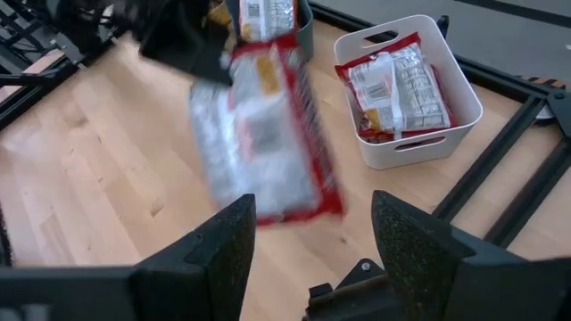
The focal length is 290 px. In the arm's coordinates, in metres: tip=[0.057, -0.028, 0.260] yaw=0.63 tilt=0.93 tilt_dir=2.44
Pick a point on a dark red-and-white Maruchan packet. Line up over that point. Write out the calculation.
Dark red-and-white Maruchan packet: pixel (266, 157)
Going straight down, the gripper lands at: (363, 290)
Offset right in the image ≈ -0.047 m
Offset up in the image ≈ 0.070 m
Image right, in the arm's axes = (cos(yaw), sin(yaw)) = (cos(0.63), sin(0.63)) = (0.808, 0.589)
Image up, in the arm's axes = (-sin(yaw), cos(yaw)) = (-0.589, 0.808)
Move = offset right × image right + offset up × image up = -0.047 × (0.808, 0.589) + 0.070 × (-0.589, 0.808) = (-0.079, 0.029) m
Target = tip + move = (0.057, -0.028) + (-0.079, 0.029) = (-0.022, 0.001) m
Length of the move = √((-0.079)² + 0.029²) = 0.084 m
Lined up to begin with (within 0.02 m)? 0.084 ≥ 0.02, so no
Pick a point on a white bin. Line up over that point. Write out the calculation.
White bin: pixel (431, 146)
Going straight down, the gripper lands at: (363, 290)
Offset right in the image ≈ 0.104 m
Offset up in the image ≈ 0.152 m
Image right, in the arm's axes = (cos(yaw), sin(yaw)) = (cos(0.63), sin(0.63)) = (0.808, 0.589)
Image up, in the arm's axes = (-sin(yaw), cos(yaw)) = (-0.589, 0.808)
Move = offset right × image right + offset up × image up = 0.104 × (0.808, 0.589) + 0.152 × (-0.589, 0.808) = (-0.005, 0.184) m
Target = tip + move = (0.057, -0.028) + (-0.005, 0.184) = (0.052, 0.156) m
Length of the move = √((-0.005)² + 0.184²) = 0.184 m
Lined up to begin with (within 0.02 m)? 0.184 ≥ 0.02, so no
